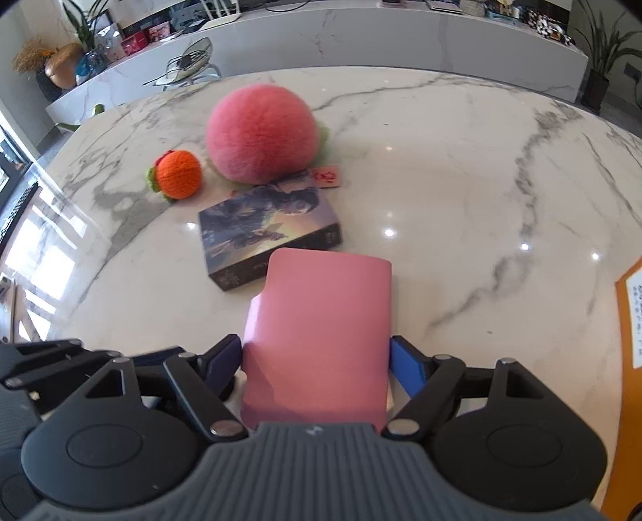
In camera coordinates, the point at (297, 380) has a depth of 120 millimetres.
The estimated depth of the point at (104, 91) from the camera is 1289 millimetres.
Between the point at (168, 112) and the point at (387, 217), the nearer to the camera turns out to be the point at (387, 217).
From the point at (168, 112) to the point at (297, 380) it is 414 millimetres.
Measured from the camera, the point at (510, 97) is 273 millimetres away.
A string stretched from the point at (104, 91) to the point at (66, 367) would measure 2074 millimetres.
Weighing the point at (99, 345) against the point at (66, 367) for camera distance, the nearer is the point at (66, 367).
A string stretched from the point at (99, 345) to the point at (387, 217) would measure 242 millimetres.
